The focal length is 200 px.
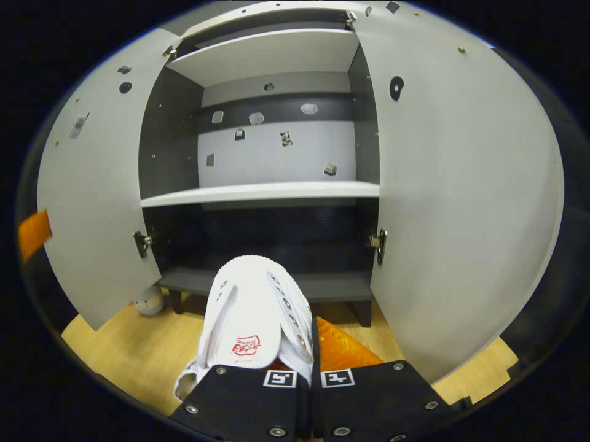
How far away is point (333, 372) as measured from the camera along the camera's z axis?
6.5 cm

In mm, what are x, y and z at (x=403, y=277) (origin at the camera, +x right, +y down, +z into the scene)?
(137, 81, 212)

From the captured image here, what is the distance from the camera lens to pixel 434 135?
13.1 cm

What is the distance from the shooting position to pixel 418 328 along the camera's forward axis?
158 millimetres

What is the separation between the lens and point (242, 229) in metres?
0.602

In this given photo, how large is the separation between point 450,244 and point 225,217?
1.926ft

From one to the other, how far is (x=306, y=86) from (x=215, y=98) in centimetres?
30.9

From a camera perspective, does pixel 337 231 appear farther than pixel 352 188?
Yes

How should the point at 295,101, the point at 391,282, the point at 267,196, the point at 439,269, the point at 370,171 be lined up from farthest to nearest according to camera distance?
1. the point at 295,101
2. the point at 370,171
3. the point at 267,196
4. the point at 391,282
5. the point at 439,269

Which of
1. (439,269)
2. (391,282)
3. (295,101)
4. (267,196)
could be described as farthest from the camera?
(295,101)

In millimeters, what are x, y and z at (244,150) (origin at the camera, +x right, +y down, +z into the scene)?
(-157, -248, 562)

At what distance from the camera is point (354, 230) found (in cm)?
57.8

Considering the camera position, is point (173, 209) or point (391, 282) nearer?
point (391, 282)

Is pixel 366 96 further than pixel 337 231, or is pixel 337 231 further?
pixel 337 231

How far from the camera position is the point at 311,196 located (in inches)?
11.74

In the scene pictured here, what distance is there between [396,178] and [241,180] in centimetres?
47.7

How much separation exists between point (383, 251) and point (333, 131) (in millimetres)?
441

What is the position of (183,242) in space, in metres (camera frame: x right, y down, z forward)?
(-0.322, 0.067, 0.498)

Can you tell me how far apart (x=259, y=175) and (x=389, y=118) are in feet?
1.443

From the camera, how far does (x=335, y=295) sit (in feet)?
1.051

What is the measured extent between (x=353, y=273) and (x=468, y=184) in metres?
0.330

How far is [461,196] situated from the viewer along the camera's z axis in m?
0.110

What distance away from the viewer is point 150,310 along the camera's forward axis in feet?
1.188
